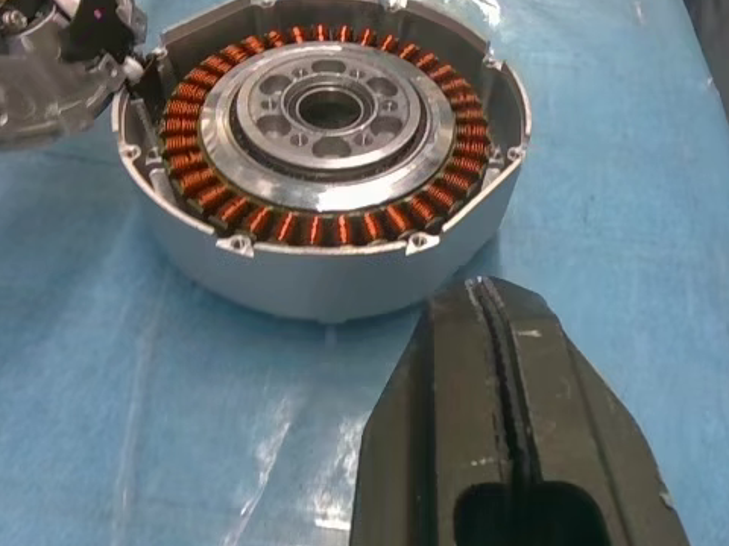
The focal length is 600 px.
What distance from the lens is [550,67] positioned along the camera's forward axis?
20.1cm

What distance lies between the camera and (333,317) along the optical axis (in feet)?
0.43

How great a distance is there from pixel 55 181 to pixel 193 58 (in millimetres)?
48

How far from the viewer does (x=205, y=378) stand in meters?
0.13

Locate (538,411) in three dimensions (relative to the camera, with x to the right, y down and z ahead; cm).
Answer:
(1.9, 1.5, 6.4)

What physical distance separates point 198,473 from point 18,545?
1.24 inches

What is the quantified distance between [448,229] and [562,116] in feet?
0.30

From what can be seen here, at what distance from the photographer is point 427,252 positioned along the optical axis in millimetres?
121

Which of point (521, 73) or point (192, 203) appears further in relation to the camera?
point (521, 73)

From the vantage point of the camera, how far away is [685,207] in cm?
16.8

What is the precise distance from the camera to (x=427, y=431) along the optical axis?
6.6cm

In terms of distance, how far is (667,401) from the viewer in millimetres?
134

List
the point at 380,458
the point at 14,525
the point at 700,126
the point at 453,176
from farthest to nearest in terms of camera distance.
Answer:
1. the point at 700,126
2. the point at 453,176
3. the point at 14,525
4. the point at 380,458

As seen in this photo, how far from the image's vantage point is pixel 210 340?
0.14 meters

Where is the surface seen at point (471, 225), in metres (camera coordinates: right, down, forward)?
(0.023, -0.010, 0.128)

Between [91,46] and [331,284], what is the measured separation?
0.236 feet

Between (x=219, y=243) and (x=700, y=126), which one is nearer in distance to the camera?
(x=219, y=243)

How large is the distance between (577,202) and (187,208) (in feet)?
0.34

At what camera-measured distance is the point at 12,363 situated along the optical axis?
0.13m

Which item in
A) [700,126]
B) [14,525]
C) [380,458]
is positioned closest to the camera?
[380,458]

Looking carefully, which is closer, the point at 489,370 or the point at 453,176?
the point at 489,370

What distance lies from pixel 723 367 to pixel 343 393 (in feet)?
0.30

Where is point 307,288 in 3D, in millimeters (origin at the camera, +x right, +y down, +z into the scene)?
(-11, 3, 122)
